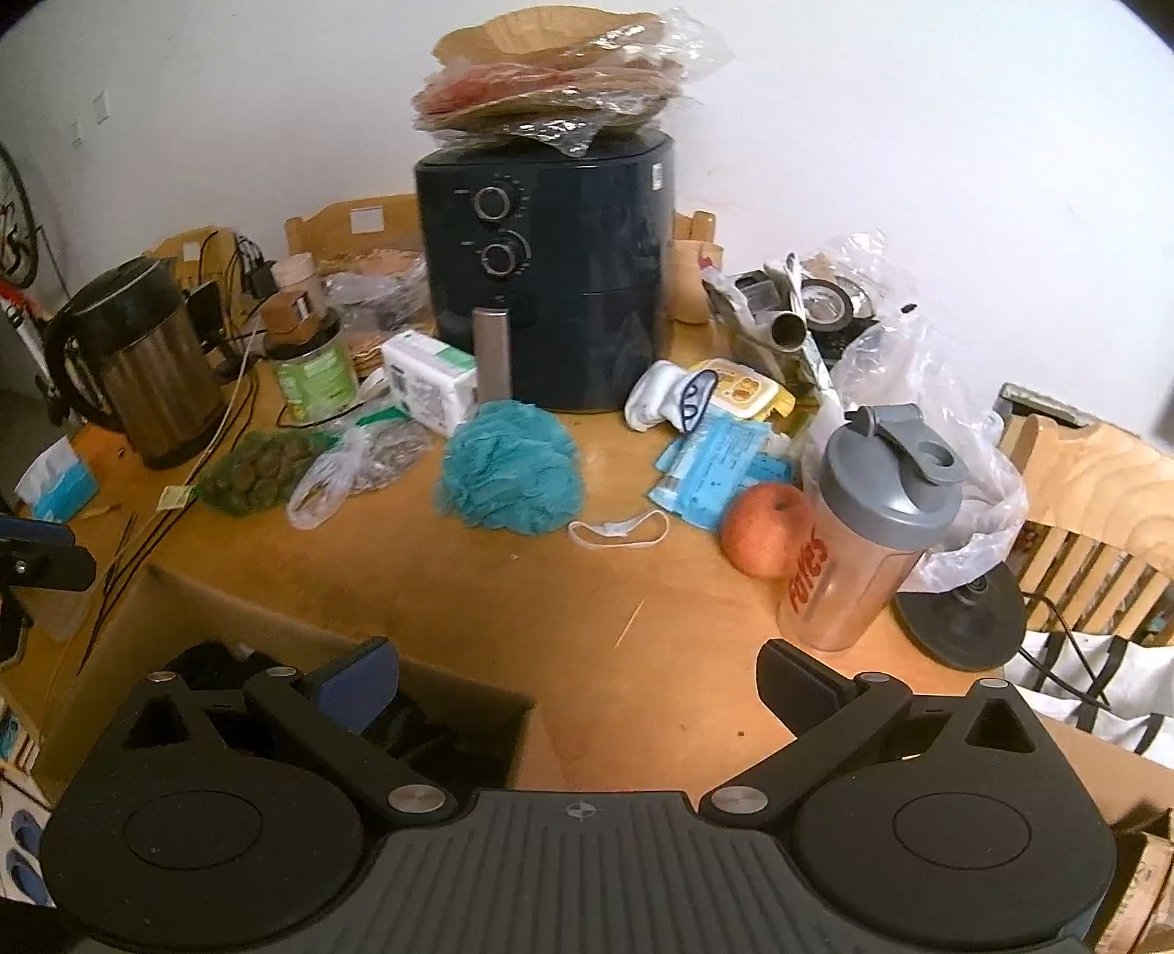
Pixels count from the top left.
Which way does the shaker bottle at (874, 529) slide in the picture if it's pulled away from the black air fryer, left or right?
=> right
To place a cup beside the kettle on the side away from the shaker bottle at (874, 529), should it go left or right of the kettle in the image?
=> left
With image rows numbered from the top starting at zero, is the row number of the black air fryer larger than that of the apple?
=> no
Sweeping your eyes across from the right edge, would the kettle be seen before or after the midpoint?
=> after
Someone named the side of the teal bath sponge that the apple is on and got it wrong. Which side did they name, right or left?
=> left
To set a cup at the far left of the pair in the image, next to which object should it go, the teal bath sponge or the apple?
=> the teal bath sponge
